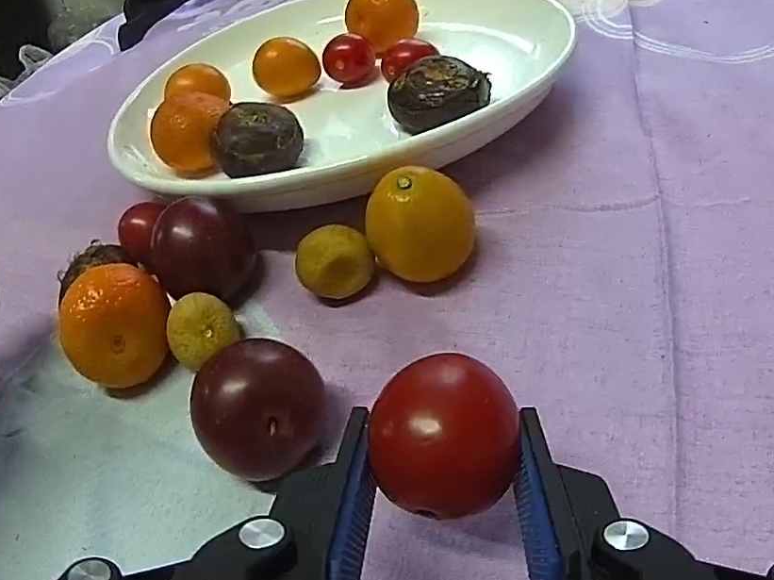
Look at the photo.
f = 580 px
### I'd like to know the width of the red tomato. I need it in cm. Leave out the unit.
2.8

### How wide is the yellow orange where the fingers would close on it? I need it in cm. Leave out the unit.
3.7

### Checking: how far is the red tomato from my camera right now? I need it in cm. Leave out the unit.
10.0

